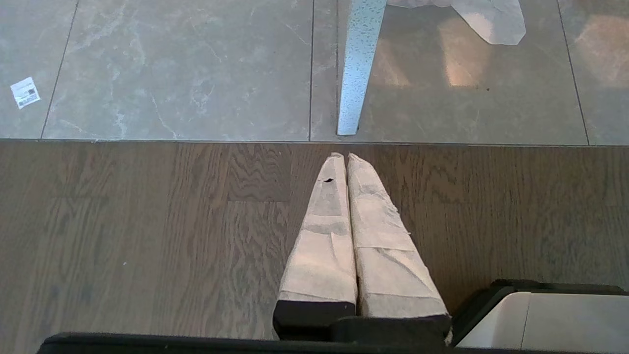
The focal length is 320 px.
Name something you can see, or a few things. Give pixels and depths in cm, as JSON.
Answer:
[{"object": "small white sticker", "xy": [24, 92], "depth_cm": 76.7}]

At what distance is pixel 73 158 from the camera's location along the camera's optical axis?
720 millimetres

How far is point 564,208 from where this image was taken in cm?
67.2

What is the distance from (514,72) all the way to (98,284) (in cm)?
104.1

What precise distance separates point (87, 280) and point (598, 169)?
111.5 cm

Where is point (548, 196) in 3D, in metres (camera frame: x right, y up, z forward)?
(0.503, -0.030, 0.679)

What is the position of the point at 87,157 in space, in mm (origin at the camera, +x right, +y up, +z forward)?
(-511, 58, 719)

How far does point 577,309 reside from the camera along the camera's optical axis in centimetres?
38.2

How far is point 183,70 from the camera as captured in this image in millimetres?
775

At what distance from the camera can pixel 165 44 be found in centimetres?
79.5

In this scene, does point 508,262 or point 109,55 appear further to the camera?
point 109,55

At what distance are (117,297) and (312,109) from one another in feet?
1.87

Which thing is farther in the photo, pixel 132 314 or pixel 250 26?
pixel 250 26

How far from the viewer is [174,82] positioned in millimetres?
765

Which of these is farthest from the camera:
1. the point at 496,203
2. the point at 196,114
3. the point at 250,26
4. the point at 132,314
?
the point at 250,26

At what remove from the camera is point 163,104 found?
2.461 feet

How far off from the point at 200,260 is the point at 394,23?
0.72 meters

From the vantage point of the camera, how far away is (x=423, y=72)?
760 mm
